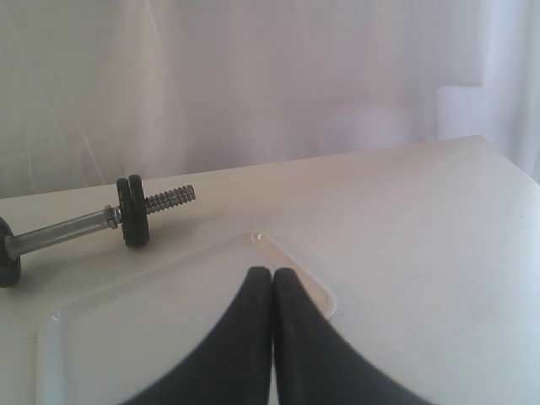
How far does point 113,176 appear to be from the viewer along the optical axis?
0.763 meters

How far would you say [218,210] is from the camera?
2.055 feet

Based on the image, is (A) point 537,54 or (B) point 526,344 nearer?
(B) point 526,344

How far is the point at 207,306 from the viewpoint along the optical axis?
443mm

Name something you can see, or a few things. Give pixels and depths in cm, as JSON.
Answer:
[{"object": "paired discs", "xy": [132, 212], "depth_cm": 52.4}, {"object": "tray", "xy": [153, 295], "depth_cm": 47.7}]

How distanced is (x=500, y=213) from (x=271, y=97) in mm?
385

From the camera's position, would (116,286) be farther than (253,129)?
No

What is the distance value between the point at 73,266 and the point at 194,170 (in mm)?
273

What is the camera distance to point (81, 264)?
0.566 meters

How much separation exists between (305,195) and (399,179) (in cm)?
13.8

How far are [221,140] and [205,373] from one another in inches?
26.85

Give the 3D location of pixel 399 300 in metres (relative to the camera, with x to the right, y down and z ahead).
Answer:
(0.125, 0.110, 0.401)

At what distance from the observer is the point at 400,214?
1.731 ft

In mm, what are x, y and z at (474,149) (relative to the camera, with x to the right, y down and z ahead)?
(317, -55, 647)

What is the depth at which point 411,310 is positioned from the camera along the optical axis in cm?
38.6

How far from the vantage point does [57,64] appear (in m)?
0.659

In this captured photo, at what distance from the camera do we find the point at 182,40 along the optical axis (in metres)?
0.649

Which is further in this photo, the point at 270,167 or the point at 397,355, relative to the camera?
the point at 270,167
